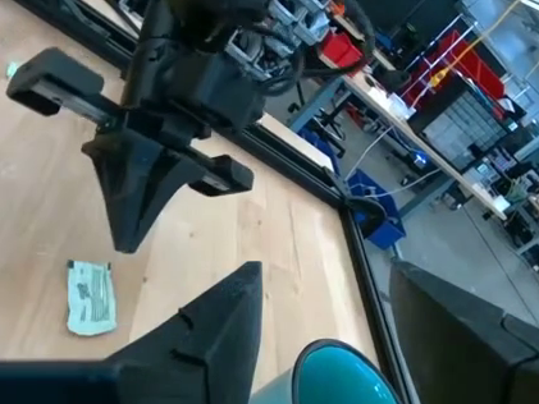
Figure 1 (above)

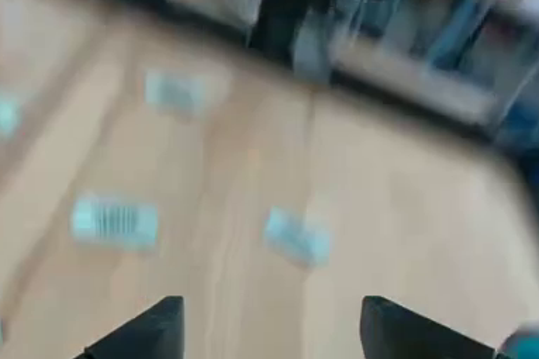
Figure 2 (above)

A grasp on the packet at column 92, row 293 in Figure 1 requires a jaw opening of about 31mm.
